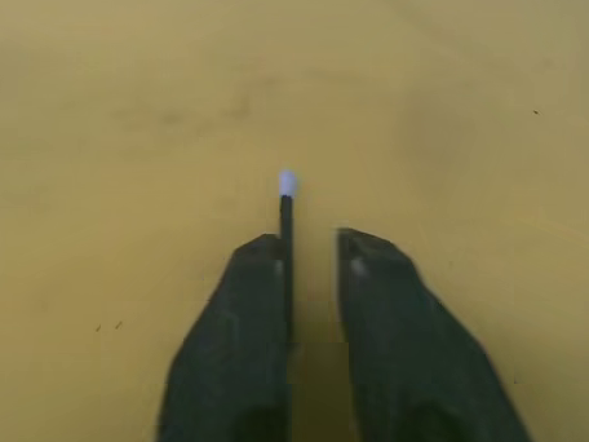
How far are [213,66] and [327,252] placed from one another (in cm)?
7.5

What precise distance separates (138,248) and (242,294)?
44 mm

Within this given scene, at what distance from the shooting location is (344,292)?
0.086 meters

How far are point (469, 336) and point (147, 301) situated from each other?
0.205 ft

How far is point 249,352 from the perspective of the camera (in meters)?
0.067

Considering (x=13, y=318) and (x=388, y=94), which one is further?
(x=388, y=94)

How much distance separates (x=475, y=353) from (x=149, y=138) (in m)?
0.097

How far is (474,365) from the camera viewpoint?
7.0 cm

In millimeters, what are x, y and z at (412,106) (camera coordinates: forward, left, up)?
(146, -34, 33)

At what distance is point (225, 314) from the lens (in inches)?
2.91

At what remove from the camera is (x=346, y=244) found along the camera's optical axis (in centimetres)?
9.2

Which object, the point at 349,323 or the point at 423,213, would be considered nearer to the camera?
the point at 349,323

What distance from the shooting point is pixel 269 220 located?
0.383 ft

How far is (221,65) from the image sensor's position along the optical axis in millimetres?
153

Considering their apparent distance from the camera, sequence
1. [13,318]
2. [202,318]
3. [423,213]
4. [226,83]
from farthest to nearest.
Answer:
[226,83] > [423,213] > [13,318] > [202,318]

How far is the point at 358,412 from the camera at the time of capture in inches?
2.81

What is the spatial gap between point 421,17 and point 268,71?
6.2cm

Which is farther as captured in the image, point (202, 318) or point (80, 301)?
point (80, 301)

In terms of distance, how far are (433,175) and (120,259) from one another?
0.079m

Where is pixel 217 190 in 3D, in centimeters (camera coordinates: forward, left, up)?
(12.2, 1.9, 0.7)

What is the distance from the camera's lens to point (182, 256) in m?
0.110

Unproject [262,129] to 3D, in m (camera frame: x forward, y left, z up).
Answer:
(0.137, 0.009, 0.025)

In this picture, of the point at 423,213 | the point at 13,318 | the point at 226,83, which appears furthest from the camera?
the point at 226,83
